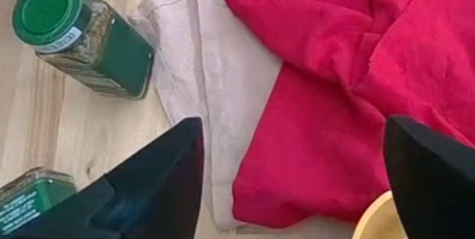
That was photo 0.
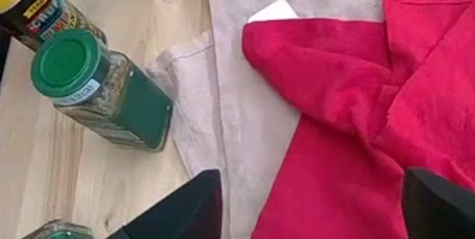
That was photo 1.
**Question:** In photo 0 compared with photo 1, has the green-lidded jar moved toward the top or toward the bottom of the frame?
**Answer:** toward the top

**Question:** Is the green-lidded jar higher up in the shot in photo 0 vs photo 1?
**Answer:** yes

